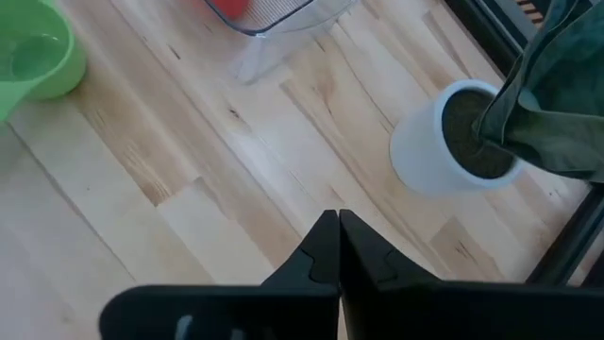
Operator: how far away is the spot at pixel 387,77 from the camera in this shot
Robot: About 33.6 centimeters.
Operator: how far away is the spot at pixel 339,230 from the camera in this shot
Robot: About 8.7 centimeters.
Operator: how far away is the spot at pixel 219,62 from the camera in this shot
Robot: About 29.0 centimeters.
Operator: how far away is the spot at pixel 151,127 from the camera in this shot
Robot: About 26.3 centimeters.
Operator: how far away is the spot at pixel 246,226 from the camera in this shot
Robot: About 26.7 centimeters.
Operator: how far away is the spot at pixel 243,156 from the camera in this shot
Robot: About 27.8 centimeters.
